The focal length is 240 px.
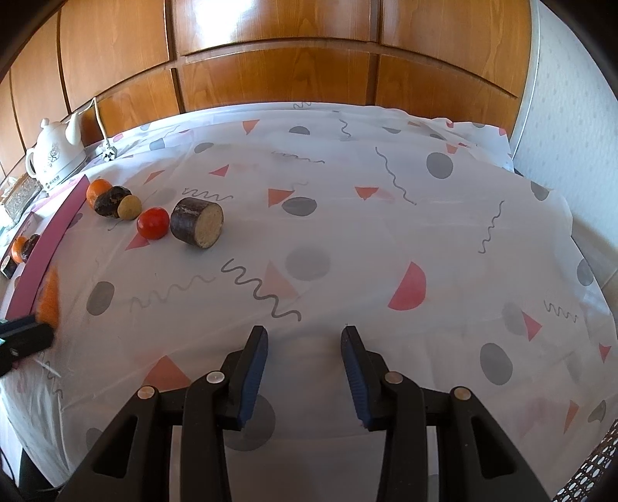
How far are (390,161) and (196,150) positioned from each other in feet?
0.86

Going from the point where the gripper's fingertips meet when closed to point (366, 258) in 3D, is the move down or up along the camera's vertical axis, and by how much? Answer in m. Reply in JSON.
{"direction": "up", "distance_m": 0.044}

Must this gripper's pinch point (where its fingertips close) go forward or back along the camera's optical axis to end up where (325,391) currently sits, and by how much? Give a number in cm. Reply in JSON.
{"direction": "back", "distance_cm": 2.4}

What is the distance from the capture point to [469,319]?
12.8 cm

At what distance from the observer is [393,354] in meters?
0.12

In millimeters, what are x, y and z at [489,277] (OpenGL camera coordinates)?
(151, -6, -149)

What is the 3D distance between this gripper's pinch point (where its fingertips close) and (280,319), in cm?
1.7

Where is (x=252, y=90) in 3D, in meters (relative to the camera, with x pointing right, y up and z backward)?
(-0.099, 0.346, -0.357)

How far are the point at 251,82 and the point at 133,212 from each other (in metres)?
0.34

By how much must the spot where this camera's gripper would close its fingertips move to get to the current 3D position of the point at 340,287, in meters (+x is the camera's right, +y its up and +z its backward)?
(0.022, 0.025, -0.017)

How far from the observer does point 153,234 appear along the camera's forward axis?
0.17m

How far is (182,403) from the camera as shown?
0.219 ft

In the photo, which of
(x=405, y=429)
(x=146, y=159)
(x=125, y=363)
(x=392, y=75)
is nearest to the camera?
(x=405, y=429)

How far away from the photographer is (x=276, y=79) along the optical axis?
1.116ft

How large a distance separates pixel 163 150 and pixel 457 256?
1.344 ft

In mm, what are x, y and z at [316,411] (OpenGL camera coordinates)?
(6, -67, -99)

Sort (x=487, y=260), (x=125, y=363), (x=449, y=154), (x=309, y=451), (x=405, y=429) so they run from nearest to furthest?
(x=405, y=429)
(x=309, y=451)
(x=125, y=363)
(x=487, y=260)
(x=449, y=154)

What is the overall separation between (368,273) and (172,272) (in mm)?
138

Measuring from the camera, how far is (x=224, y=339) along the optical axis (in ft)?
0.40

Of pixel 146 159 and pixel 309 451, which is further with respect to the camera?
pixel 146 159

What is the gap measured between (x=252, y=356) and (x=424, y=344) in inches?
3.74

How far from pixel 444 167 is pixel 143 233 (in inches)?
11.87

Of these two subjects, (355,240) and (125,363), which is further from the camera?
(355,240)

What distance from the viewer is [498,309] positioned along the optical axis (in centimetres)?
13.1

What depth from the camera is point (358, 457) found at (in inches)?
3.25

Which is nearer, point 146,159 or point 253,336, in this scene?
point 253,336

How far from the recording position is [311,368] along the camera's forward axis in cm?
11.3
